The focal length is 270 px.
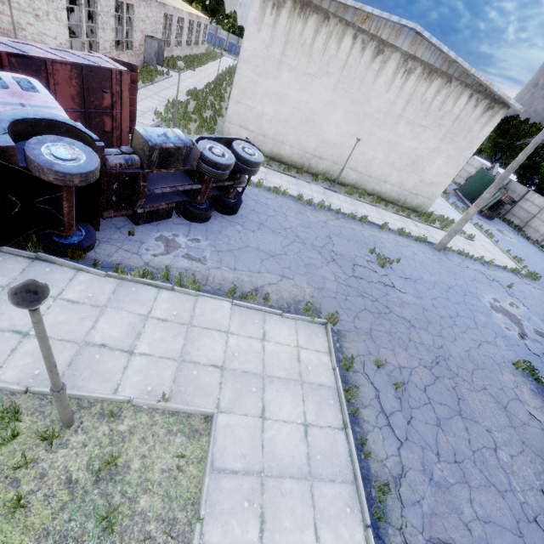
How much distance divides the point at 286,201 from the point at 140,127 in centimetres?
846

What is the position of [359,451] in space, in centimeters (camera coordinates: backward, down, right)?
(-604, 399, 195)

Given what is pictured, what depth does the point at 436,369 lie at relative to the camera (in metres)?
8.89

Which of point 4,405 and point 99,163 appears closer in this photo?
point 4,405

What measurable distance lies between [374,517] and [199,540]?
10.7 feet

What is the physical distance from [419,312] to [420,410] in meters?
4.64

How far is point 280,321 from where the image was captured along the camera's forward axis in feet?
26.5

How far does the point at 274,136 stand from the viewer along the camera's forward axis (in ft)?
58.1

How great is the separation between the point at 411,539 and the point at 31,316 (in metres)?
7.24

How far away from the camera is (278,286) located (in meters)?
9.19

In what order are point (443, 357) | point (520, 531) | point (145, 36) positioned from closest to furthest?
point (520, 531), point (443, 357), point (145, 36)

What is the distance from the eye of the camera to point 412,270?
1366 cm

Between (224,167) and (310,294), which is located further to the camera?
(310,294)

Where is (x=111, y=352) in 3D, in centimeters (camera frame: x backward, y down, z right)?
(-577, 170, -340)

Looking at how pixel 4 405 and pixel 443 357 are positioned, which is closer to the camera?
pixel 4 405

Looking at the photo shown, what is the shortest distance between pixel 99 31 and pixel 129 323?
75.6 feet

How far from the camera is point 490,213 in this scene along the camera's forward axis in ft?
93.1

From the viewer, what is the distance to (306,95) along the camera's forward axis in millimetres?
16281

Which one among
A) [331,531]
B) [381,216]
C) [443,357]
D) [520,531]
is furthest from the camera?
[381,216]

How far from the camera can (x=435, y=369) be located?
888cm

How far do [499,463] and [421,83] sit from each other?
1855 cm

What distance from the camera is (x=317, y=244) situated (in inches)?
484

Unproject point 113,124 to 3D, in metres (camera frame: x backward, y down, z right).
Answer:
(-11.48, -6.22, -6.69)
